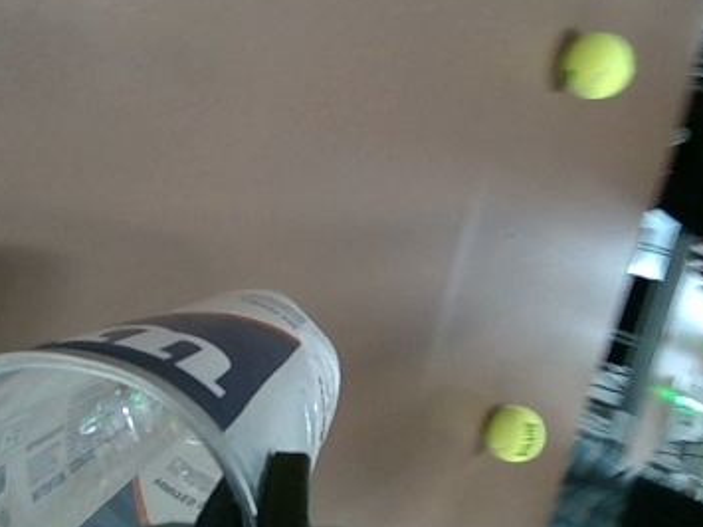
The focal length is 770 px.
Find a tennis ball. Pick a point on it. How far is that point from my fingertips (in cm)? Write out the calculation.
Where the fingertips would meet: pixel (263, 524), depth ≈ 16.4 cm
Tennis ball: pixel (513, 428), depth ≈ 93.4 cm
Forward = object depth - fingertip depth = 93.4 - 16.4 = 77.0 cm
Right of the fingertips ≈ 25.7 cm
Down from the fingertips ≈ 17.5 cm
Total distance = √(forward² + right² + down²) = √(77.0² + 25.7² + 17.5²) = 83.0 cm
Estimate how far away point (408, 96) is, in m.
0.58
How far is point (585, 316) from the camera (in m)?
1.22
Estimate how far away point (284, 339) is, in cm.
20.8
